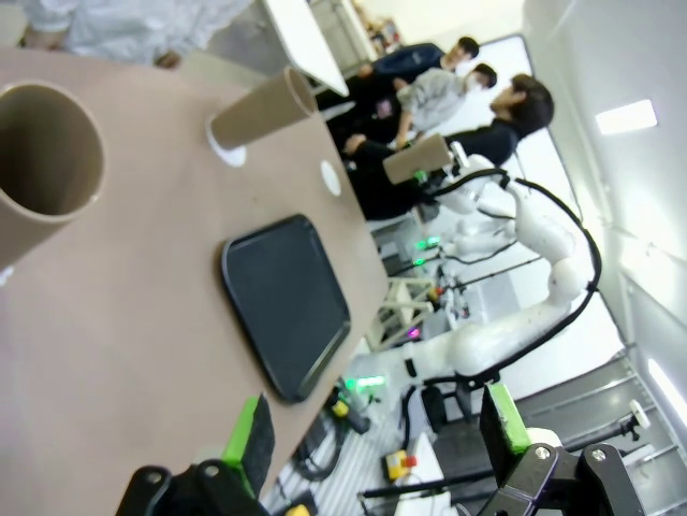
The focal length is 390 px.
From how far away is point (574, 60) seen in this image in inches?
98.39

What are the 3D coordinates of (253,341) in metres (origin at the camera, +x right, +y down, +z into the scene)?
(-0.121, 0.104, 0.514)

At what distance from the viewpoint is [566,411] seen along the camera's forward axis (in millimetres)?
3364

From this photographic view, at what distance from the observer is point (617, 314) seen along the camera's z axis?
11.668ft

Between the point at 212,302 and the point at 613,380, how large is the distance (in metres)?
4.265

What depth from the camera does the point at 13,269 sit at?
0.246 m

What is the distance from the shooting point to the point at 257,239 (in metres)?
0.618

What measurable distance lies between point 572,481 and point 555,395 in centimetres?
428.9

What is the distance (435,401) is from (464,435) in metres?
0.891

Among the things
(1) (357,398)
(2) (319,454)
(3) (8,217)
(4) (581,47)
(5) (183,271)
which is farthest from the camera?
(4) (581,47)

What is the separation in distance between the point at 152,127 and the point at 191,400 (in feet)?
1.152

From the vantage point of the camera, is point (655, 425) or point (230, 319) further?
point (655, 425)

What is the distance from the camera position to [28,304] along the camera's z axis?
0.828ft

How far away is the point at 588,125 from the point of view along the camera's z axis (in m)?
2.809

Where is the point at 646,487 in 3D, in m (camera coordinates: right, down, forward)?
(2.383, 1.751, 2.029)

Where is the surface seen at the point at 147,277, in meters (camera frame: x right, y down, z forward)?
(-0.214, 0.015, 0.394)

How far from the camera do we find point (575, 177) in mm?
3132

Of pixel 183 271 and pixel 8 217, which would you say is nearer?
pixel 8 217

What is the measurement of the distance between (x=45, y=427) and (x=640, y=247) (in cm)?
367.2

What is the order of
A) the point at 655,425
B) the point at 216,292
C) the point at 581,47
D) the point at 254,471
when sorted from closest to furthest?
1. the point at 254,471
2. the point at 216,292
3. the point at 581,47
4. the point at 655,425

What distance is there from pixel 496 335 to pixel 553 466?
95.7 centimetres

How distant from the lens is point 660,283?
2.446 metres

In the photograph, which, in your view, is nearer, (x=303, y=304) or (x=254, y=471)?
(x=254, y=471)
